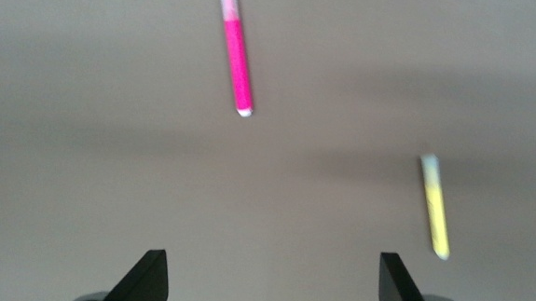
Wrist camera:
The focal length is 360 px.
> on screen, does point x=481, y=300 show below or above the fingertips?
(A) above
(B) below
B
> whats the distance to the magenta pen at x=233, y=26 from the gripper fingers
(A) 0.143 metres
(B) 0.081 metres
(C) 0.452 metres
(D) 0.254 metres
D
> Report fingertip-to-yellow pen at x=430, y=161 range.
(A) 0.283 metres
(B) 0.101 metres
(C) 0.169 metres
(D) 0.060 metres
A
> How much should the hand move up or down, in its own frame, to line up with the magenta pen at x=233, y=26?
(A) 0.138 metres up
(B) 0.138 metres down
A
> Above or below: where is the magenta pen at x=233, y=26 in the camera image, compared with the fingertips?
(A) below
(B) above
B
